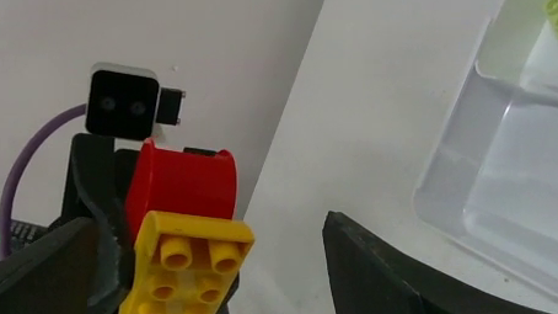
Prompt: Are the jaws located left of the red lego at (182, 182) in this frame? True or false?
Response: False.

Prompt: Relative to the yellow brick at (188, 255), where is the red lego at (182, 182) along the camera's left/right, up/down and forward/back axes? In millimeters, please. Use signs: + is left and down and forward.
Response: 4, -22, 20

